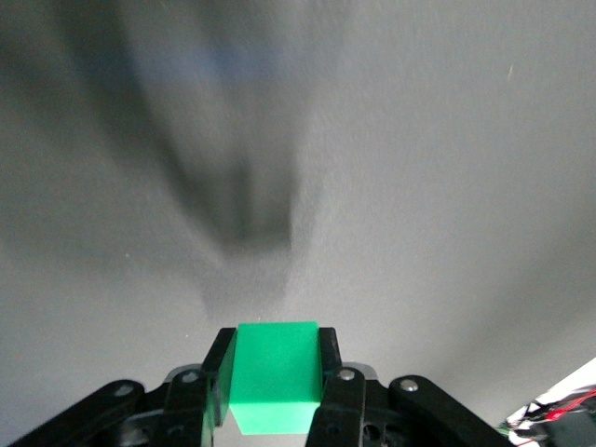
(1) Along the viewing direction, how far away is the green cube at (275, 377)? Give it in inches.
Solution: 5.2
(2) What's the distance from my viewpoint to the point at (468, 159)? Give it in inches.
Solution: 6.3
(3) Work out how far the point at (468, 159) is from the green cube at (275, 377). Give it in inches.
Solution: 4.8
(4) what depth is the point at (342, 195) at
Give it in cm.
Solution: 16.3
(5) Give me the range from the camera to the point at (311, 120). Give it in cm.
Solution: 13.4
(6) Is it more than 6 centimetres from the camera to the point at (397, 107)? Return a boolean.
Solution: true
